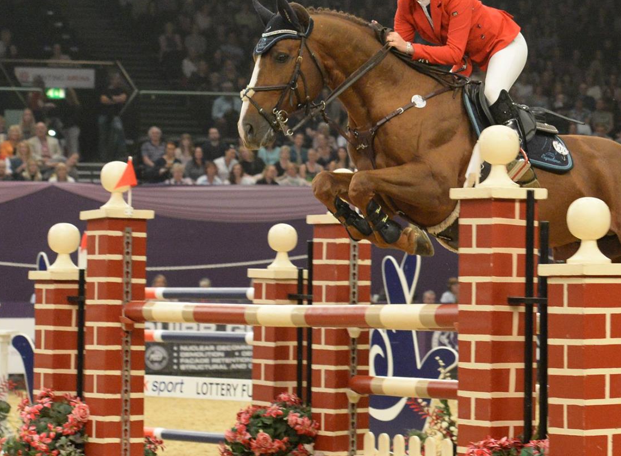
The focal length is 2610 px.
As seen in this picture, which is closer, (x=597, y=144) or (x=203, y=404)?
(x=597, y=144)

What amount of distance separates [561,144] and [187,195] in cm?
1820

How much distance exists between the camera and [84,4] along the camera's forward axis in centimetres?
4169

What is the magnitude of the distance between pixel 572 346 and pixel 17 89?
26874mm

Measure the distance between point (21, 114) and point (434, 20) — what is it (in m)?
23.2

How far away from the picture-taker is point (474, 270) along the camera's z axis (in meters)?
8.27

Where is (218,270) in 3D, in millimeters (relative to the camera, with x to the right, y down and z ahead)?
(-1024, 478, 29245)

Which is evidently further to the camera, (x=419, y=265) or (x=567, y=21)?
(x=567, y=21)

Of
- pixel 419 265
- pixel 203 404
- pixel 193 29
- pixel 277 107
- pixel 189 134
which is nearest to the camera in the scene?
pixel 277 107

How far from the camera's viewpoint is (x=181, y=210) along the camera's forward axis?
95.4ft

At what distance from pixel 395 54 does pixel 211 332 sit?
8146 mm

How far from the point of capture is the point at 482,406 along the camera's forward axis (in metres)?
8.20

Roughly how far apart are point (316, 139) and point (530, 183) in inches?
940

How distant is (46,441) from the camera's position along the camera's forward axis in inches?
431

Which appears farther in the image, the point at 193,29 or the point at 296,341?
the point at 193,29

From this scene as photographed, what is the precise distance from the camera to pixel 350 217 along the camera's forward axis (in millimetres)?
10380

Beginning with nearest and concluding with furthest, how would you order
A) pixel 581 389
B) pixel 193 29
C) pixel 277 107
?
pixel 581 389 < pixel 277 107 < pixel 193 29

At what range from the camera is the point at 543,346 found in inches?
316

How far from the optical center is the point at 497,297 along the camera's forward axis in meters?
8.20

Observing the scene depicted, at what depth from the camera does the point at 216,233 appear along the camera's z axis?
29333 mm

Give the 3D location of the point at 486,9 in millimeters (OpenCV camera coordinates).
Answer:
(754, -936, 11229)

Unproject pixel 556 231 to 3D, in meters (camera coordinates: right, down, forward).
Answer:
(1.02, 0.01, 10.82)

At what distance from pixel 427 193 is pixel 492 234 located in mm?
2174
